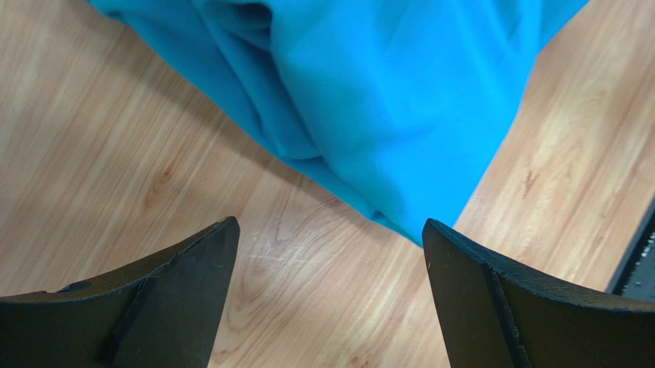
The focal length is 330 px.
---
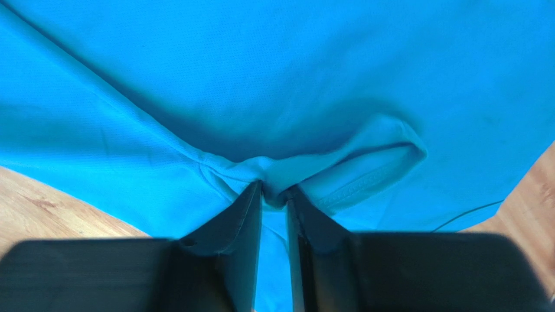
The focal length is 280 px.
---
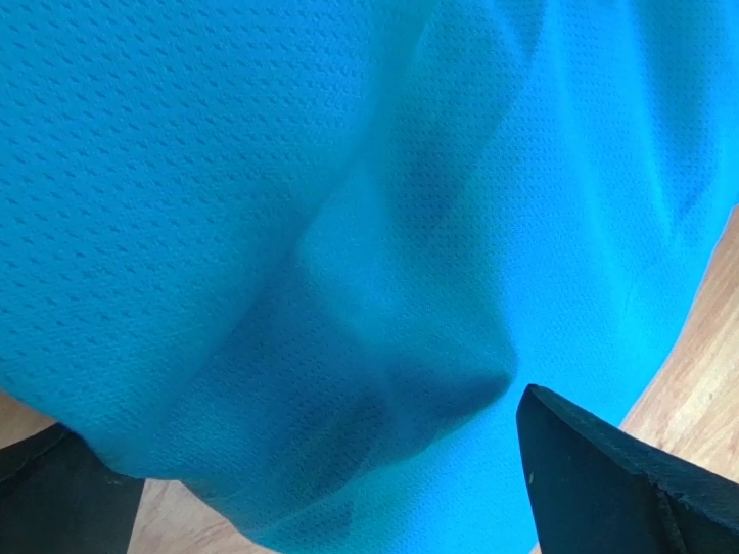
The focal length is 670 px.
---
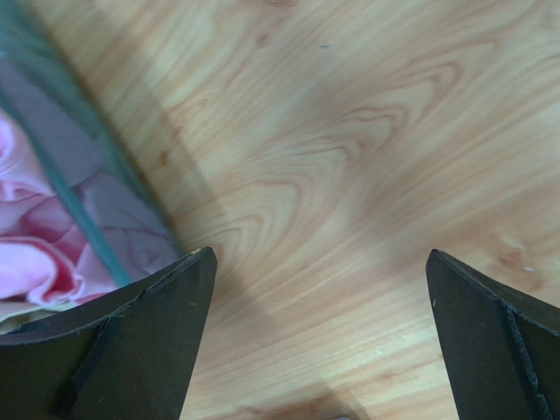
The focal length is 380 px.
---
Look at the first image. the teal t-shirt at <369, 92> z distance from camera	13.1 centimeters
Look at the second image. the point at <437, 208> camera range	22.4 centimeters
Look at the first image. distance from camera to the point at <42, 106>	13.2 centimeters
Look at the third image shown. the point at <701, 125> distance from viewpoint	17.8 centimeters
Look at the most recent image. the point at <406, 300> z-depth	20.6 centimeters
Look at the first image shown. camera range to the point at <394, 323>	23.9 centimeters
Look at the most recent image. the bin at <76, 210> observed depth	17.7 centimeters
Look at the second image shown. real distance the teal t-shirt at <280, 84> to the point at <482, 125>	15.1 centimeters
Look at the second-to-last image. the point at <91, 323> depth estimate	8.5 centimeters
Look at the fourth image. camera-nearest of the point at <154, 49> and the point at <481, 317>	the point at <481, 317>
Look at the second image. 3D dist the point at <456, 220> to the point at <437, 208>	2.6 centimeters
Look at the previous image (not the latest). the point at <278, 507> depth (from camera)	12.8 centimeters
